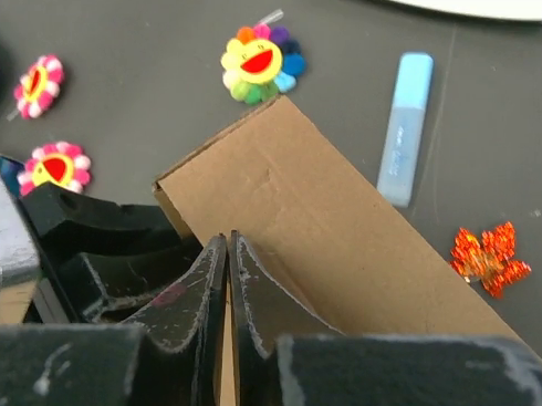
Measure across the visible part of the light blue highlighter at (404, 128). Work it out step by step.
Real size ~ 2.4 cm
Opposite edges: (388, 126), (422, 131)
Apparent size = sqrt((422 - 388)**2 + (131 - 126)**2) = 34 px
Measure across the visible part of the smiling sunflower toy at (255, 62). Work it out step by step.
Real size ~ 6.7 cm
Opposite edges: (224, 75), (298, 46)
Apparent size = sqrt((298 - 224)**2 + (75 - 46)**2) = 79 px
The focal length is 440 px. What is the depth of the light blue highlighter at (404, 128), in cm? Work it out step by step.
Distance from the camera = focal length * real size / apparent size = 440 * 2.4 / 34 = 31.1 cm
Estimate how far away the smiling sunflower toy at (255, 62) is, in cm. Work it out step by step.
Distance from the camera = focal length * real size / apparent size = 440 * 6.7 / 79 = 37.3 cm
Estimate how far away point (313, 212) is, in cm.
14.7
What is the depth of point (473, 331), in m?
0.13
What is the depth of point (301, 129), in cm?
16.0
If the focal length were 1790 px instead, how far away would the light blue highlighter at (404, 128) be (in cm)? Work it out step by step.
Distance from the camera = focal length * real size / apparent size = 1790 * 2.4 / 34 = 126.4 cm
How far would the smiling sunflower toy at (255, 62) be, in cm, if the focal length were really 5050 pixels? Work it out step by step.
Distance from the camera = focal length * real size / apparent size = 5050 * 6.7 / 79 = 428.3 cm
